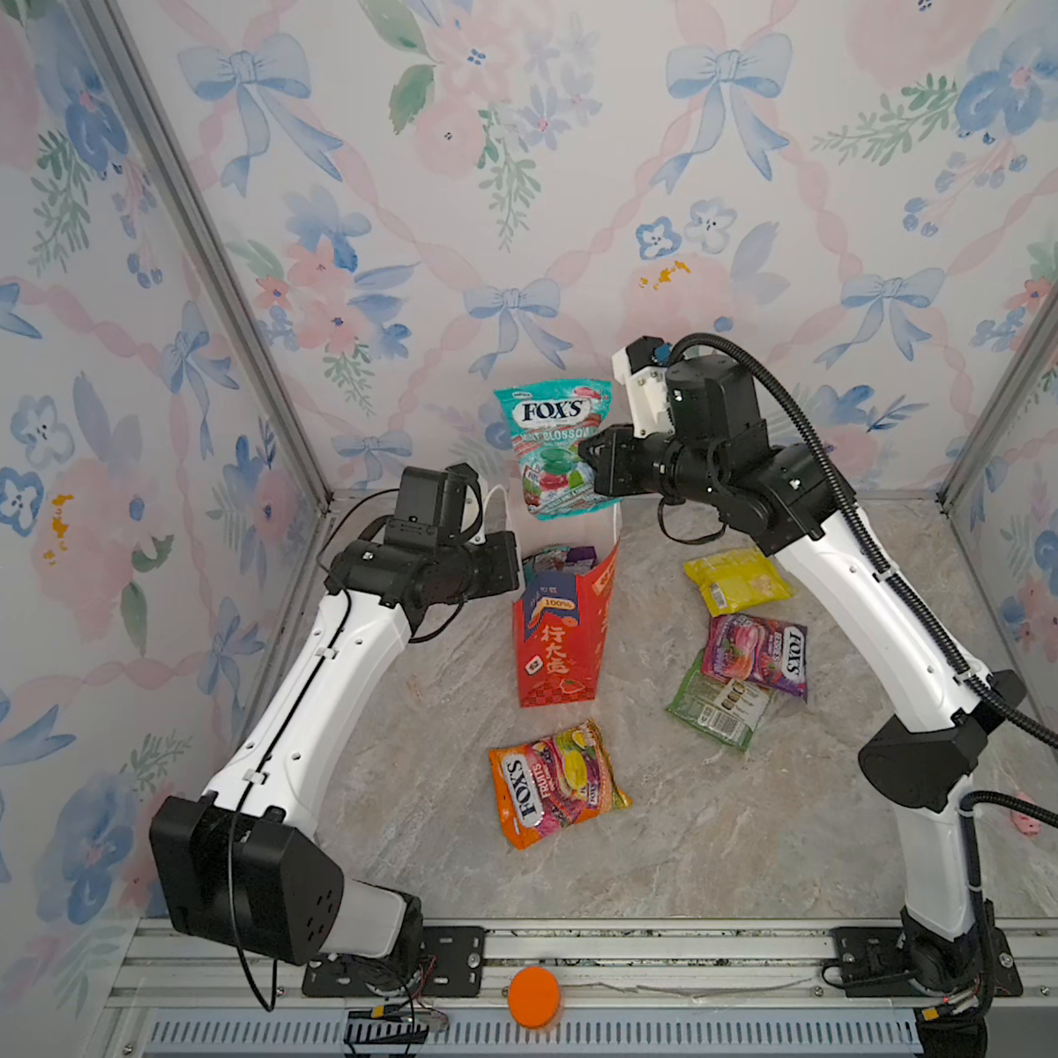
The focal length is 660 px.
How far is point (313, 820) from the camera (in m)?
0.44
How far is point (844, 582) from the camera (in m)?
0.50
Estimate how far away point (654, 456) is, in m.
0.60
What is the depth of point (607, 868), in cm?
82.3
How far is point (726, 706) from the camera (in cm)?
95.3
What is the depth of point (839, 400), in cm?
111.4
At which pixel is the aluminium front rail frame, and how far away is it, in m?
(752, 994), 0.737 m
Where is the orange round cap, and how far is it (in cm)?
(537, 991), 65.3 cm
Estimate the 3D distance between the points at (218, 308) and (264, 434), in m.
0.21
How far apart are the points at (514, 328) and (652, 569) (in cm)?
45.0
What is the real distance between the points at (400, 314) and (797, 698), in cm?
82.5
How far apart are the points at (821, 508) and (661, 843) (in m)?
0.53
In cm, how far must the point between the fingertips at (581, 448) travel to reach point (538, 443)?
6.0
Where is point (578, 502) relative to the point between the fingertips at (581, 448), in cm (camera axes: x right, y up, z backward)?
-0.4, -5.5, -4.4
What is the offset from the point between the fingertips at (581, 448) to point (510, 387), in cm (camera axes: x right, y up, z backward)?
-8.0, 7.3, -2.8
